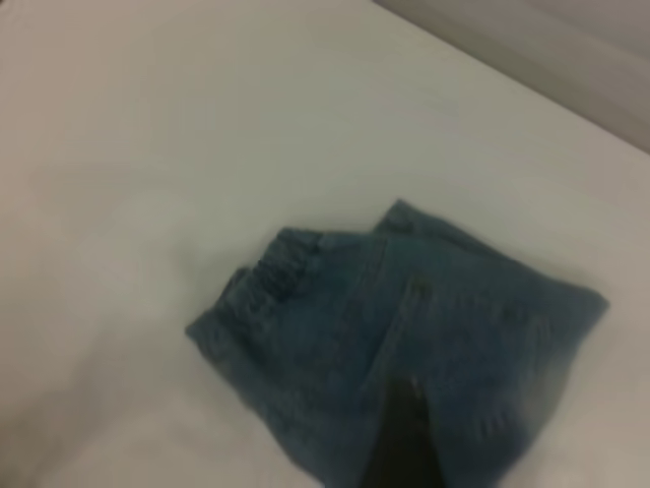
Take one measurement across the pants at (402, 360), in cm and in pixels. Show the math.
True size: about 29.3 cm
Endpoints: (233, 275), (540, 430)
Size in the image = sqrt((540 - 233)^2 + (430 - 275)^2) = 344 px
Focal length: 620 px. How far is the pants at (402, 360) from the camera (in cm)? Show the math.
Depth = focal length * true size / size in the image = 620 * 29.3 / 344 = 52.8 cm
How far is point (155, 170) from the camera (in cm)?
62.9
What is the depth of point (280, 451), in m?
0.533
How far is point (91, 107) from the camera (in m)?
0.660
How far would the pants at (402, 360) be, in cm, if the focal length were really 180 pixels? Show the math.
Depth = focal length * true size / size in the image = 180 * 29.3 / 344 = 15.3 cm
